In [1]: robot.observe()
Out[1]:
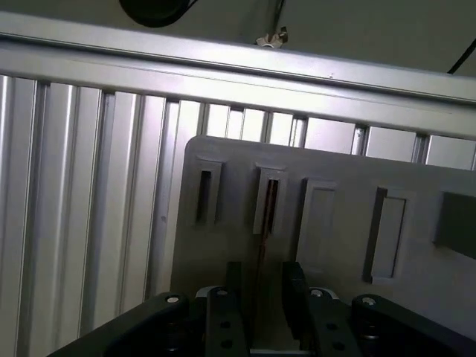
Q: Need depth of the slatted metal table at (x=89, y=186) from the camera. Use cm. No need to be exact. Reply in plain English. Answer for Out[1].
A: I'd say 18cm.
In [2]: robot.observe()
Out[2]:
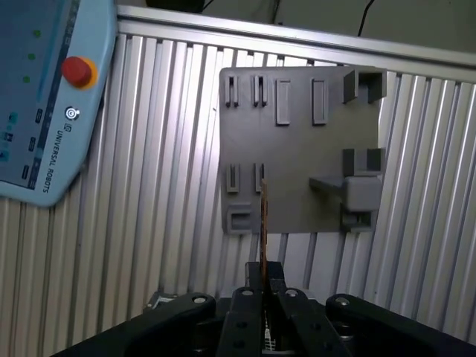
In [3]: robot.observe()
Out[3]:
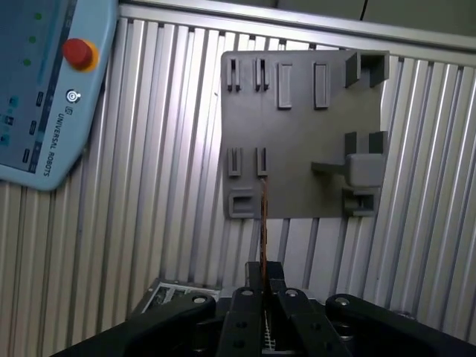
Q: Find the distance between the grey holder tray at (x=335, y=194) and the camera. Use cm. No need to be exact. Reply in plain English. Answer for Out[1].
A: About 17cm from the camera.
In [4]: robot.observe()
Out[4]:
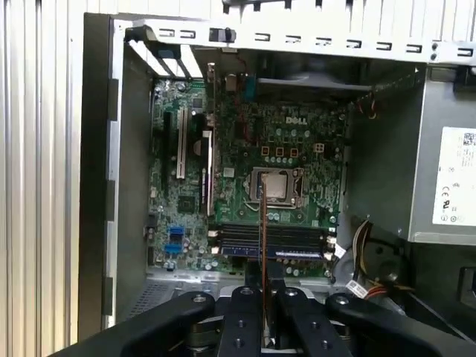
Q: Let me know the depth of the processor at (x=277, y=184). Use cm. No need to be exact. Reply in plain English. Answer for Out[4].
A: The depth is 37cm.
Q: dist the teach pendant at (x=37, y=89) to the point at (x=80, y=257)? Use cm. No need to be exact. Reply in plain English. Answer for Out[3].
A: About 22cm, straight-line.
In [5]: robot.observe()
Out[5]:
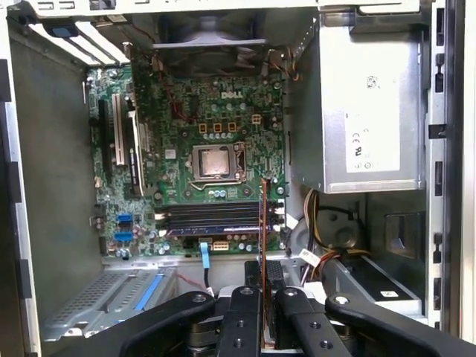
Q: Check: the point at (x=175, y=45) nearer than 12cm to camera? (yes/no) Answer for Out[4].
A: no
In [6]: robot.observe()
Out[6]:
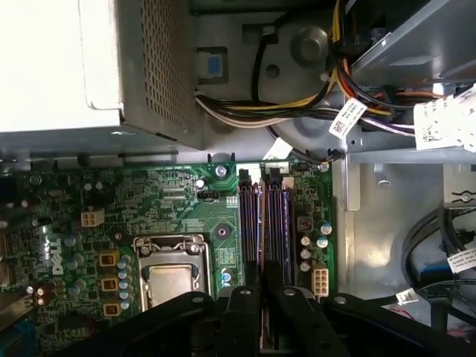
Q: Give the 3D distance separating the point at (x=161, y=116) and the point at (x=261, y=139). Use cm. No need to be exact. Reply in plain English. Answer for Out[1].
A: Around 6cm, point to point.
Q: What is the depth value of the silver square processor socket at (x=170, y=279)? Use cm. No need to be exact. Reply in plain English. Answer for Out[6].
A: It's roughly 21cm from the lens.
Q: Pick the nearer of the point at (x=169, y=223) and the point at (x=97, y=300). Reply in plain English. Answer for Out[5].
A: Closer: the point at (x=97, y=300)
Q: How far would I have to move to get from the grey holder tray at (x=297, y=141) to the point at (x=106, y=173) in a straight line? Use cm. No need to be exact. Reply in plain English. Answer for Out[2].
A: Estimated: 25cm.
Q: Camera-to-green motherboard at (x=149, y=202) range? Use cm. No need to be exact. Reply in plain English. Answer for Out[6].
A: Depth: 21cm.
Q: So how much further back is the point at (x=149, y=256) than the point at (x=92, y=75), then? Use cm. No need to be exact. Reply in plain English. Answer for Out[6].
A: My estimate is 15cm.
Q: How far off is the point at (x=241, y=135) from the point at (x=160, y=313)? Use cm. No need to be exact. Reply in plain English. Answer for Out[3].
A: About 30cm apart.
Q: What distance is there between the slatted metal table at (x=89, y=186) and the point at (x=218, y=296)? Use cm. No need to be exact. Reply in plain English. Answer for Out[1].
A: Somewhere around 12cm.
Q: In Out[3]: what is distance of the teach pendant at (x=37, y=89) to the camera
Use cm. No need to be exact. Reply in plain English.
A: Estimated at 35cm.
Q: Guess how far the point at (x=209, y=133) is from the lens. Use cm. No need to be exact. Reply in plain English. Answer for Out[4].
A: It's roughly 31cm from the lens.
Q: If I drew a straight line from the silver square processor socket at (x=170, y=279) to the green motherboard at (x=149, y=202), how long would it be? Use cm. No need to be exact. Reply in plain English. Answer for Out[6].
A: About 6cm.
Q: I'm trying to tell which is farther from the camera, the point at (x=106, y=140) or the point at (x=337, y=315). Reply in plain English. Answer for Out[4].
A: The point at (x=106, y=140) is further away.
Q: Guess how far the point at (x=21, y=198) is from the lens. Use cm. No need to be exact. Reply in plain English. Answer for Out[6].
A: 21cm from the camera.
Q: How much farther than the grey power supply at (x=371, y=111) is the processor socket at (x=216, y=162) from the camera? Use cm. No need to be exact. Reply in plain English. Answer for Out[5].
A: It's 14cm deeper.
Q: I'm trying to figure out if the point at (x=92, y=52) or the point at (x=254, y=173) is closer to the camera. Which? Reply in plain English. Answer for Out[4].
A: The point at (x=92, y=52), it seems.
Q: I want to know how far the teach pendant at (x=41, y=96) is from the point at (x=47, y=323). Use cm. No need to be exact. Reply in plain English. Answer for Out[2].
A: Around 31cm, point to point.
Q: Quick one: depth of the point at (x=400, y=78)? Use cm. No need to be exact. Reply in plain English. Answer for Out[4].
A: Approximately 26cm.
